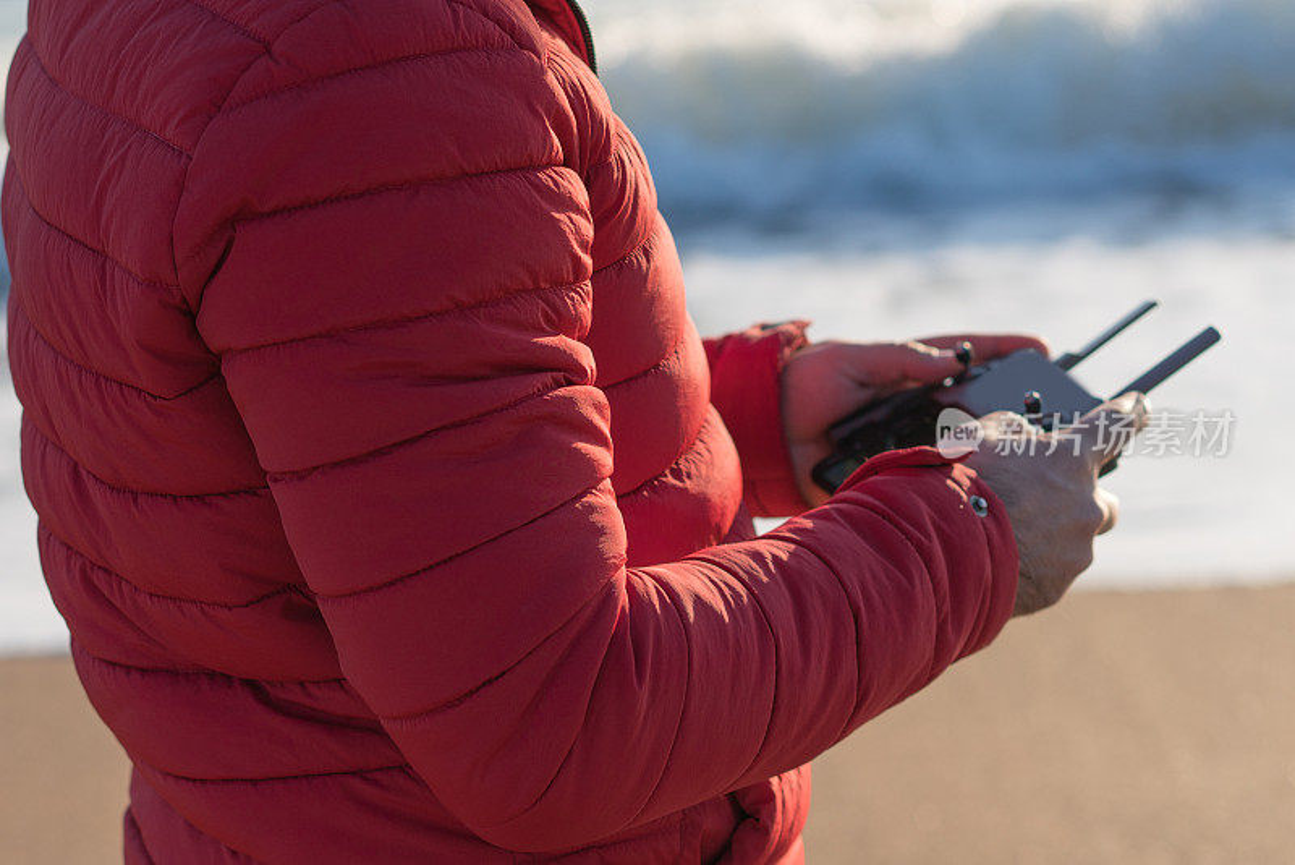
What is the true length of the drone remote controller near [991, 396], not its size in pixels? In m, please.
0.277 m
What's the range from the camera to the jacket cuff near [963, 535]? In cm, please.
107.3 cm
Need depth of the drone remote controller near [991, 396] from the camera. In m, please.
1.347 m
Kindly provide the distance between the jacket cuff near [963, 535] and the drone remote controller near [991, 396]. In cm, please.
29.1 cm
